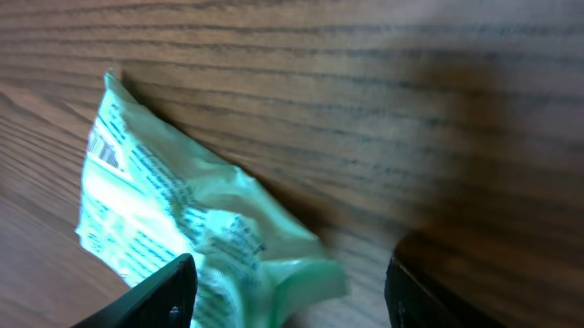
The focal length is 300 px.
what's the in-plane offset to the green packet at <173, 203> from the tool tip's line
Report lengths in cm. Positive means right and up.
-4.2, 1.3
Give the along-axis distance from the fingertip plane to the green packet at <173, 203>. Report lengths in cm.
2.0
